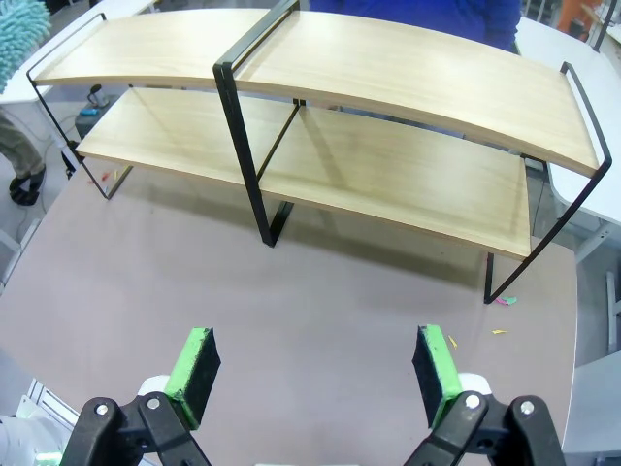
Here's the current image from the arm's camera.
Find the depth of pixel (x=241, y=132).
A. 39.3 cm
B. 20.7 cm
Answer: A
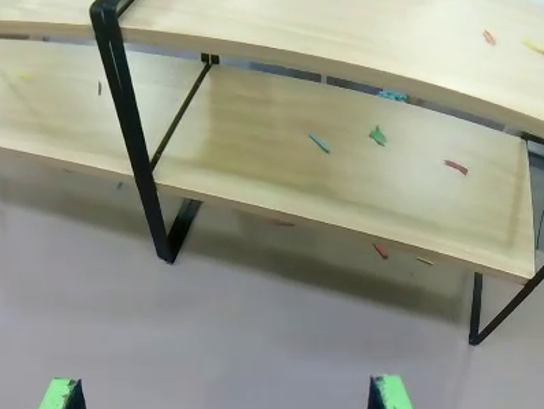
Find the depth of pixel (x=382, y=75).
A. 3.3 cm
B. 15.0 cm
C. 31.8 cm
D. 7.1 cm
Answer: C
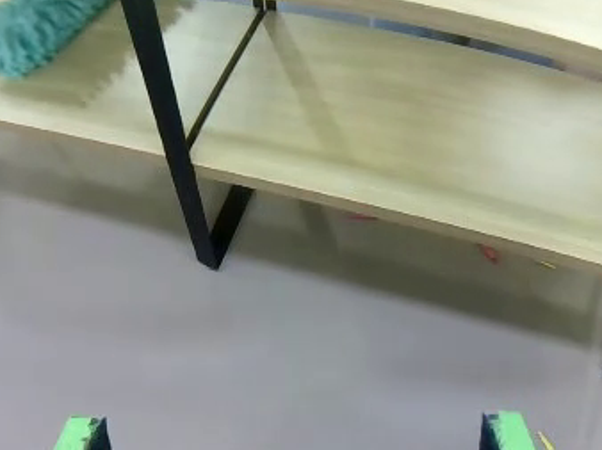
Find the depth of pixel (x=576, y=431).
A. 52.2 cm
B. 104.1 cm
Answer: A
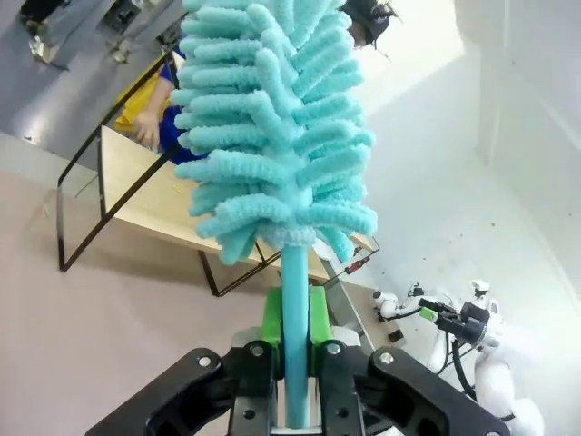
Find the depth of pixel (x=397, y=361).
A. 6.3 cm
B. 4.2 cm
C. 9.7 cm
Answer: C
